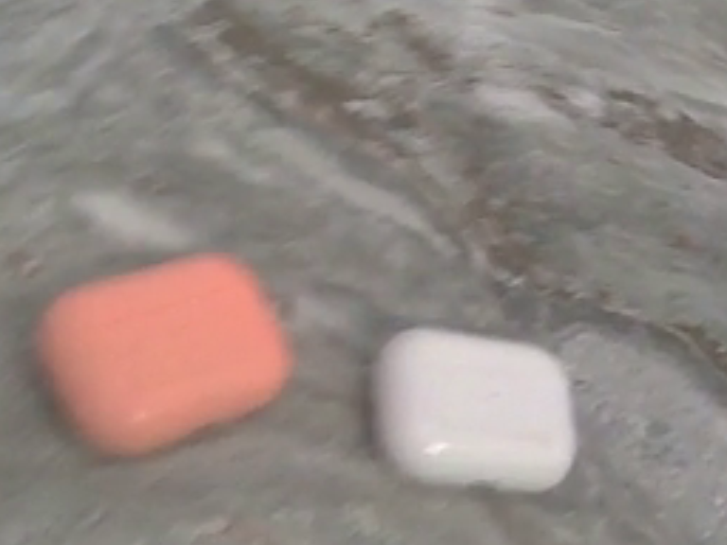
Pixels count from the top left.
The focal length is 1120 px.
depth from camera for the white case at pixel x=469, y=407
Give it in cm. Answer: 30.4
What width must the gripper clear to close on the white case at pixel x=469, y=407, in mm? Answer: 57
